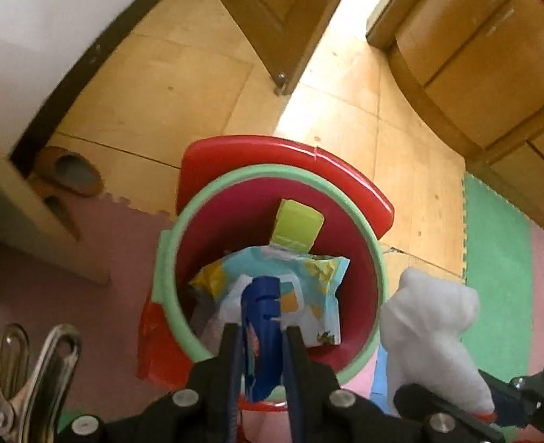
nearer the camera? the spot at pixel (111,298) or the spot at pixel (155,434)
Pretty sure it's the spot at pixel (155,434).
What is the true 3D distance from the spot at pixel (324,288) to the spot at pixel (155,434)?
Roughly 33.5 cm in a straight line.
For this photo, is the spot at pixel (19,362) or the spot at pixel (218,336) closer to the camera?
The spot at pixel (19,362) is in front.
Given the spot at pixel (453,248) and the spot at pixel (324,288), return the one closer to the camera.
The closer one is the spot at pixel (324,288).
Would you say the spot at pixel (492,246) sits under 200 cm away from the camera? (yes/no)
Yes
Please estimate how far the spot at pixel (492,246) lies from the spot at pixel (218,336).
Estimated: 122.4 cm.
